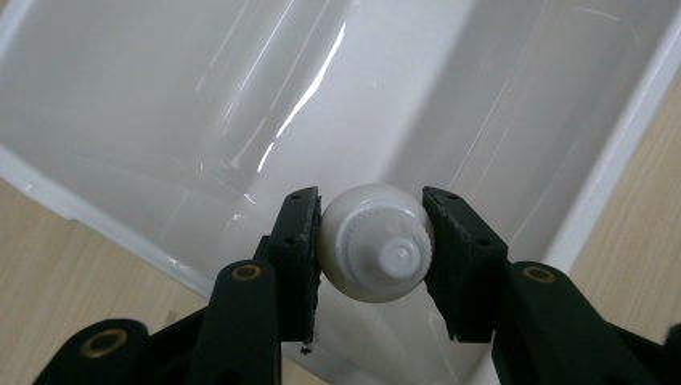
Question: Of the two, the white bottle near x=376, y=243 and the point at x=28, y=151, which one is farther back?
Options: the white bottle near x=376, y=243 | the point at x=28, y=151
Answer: the point at x=28, y=151

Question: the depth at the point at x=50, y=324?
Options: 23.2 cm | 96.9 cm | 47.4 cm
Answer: 23.2 cm

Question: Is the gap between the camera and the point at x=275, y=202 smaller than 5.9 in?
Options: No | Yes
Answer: No

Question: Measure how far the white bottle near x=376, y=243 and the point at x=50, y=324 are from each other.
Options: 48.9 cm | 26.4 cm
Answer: 26.4 cm

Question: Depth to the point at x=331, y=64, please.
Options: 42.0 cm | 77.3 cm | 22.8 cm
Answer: 22.8 cm

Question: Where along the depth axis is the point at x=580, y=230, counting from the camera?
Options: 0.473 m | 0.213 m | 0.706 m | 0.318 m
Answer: 0.213 m

